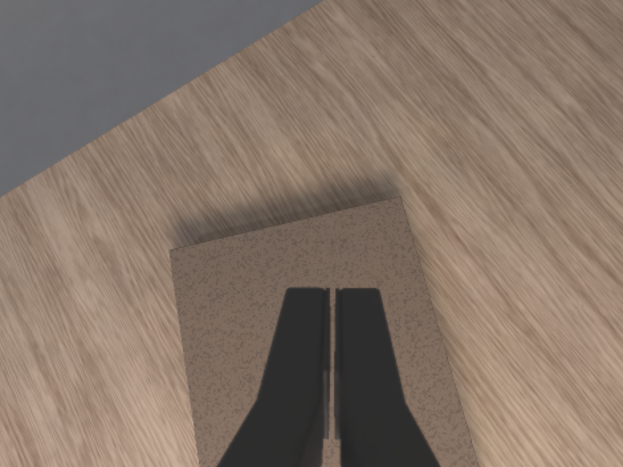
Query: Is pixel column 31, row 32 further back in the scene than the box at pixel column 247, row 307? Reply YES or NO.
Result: YES
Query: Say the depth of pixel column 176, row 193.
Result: approximately 45.1 cm
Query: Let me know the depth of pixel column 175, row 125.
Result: approximately 47.0 cm
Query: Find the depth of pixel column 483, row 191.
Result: approximately 43.0 cm
